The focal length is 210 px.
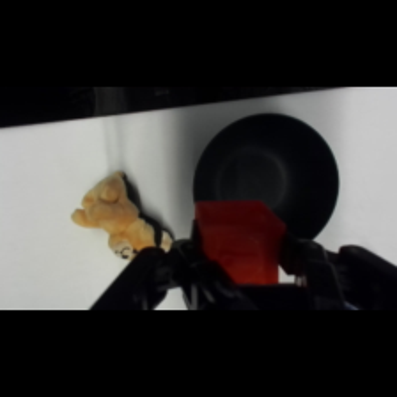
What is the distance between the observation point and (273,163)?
1.023ft

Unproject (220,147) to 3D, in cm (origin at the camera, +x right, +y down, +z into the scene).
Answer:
(2.8, -7.0, 27.9)

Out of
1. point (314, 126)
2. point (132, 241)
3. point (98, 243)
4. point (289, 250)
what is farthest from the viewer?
point (98, 243)

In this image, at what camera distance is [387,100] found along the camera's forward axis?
30.0 cm

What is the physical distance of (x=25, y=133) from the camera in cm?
31.7

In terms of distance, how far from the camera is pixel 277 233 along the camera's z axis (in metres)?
0.13

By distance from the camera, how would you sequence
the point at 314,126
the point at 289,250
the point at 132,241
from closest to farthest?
the point at 289,250 → the point at 132,241 → the point at 314,126

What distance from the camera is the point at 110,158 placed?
1.046ft

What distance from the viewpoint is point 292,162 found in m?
0.30

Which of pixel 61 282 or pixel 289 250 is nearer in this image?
pixel 289 250

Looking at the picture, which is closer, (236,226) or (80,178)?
(236,226)

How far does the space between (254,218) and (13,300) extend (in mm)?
431

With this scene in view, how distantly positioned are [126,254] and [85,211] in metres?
0.07

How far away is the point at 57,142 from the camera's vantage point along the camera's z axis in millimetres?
318

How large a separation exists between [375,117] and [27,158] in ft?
1.67

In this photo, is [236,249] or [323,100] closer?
[236,249]

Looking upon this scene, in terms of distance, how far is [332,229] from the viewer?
12.88 inches

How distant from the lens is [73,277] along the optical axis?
1.135 feet

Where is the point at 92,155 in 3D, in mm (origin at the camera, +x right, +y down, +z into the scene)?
(-158, -69, 319)

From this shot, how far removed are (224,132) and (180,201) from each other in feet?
0.41

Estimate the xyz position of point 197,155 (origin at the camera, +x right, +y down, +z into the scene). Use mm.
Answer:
(-2, -68, 315)

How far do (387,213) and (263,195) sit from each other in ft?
0.62
